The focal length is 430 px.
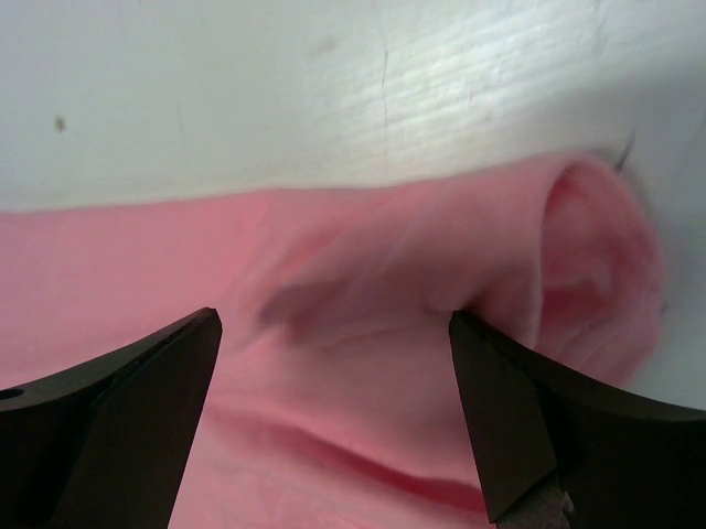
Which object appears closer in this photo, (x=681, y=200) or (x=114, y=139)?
(x=681, y=200)

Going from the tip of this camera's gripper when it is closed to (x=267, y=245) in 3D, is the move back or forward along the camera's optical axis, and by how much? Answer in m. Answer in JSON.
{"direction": "forward", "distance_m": 0.023}

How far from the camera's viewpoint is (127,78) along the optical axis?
0.177 meters

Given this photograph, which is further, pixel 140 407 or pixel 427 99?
pixel 427 99

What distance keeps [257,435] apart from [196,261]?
8.7 cm

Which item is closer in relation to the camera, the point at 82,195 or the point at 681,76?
the point at 681,76

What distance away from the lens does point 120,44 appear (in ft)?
0.567

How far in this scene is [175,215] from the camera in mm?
192

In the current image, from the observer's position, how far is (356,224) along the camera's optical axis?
15.1cm

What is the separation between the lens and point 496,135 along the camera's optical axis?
12.9 centimetres

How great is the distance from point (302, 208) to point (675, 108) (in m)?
0.116

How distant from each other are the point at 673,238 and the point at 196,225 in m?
0.173

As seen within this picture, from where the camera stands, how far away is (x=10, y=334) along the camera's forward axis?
0.929 feet

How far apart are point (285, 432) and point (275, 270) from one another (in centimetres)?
7.8

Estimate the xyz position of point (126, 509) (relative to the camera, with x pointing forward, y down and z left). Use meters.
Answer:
(0.089, 0.050, 0.047)

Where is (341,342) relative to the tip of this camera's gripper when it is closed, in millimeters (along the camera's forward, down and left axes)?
(21, 11, -2)

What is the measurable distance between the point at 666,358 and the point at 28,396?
162 millimetres

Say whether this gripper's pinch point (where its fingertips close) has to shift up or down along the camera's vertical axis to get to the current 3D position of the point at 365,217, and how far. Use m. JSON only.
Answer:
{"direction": "up", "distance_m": 0.035}

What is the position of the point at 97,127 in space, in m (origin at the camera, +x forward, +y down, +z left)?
(0.193, -0.065, 0.115)

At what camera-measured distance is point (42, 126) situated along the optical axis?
207mm

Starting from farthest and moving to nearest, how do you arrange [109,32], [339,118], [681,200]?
1. [109,32]
2. [339,118]
3. [681,200]

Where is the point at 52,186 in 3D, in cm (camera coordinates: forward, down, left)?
(21.9, -4.3, 15.5)

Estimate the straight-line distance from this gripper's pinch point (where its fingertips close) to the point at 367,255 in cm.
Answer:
2.5

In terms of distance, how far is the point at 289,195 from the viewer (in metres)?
0.164

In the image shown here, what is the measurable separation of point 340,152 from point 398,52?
0.037m

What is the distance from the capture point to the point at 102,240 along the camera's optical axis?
21.7 cm

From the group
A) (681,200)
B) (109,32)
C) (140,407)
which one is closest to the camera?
(140,407)
